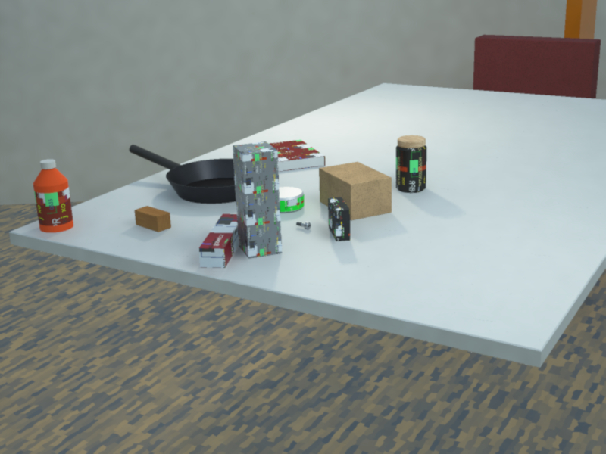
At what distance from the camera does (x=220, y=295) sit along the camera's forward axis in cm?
364.4

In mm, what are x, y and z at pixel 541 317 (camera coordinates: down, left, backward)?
(141, -370, -1320)

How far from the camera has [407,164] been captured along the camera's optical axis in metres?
1.900

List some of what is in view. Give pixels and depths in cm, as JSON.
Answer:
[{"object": "block", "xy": [152, 219], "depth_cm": 173.8}, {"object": "bottle", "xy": [52, 199], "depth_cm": 173.3}]

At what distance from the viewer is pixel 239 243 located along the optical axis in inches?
64.42

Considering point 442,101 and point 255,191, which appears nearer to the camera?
point 255,191

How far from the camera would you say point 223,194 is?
188.2 cm

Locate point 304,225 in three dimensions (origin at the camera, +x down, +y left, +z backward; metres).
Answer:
(-0.002, -0.002, -1.719)

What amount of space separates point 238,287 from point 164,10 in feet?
11.204

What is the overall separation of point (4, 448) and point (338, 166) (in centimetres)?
149.9

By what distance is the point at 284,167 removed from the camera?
2.128 metres

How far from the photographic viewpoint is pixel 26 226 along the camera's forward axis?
179.7 cm

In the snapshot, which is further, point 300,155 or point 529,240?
point 300,155

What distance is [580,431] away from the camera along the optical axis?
2.611 meters

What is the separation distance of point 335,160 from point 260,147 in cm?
67.5

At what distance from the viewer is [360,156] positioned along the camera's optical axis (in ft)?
7.335

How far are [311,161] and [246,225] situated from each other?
61.8 centimetres

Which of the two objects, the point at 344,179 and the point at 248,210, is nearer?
the point at 248,210
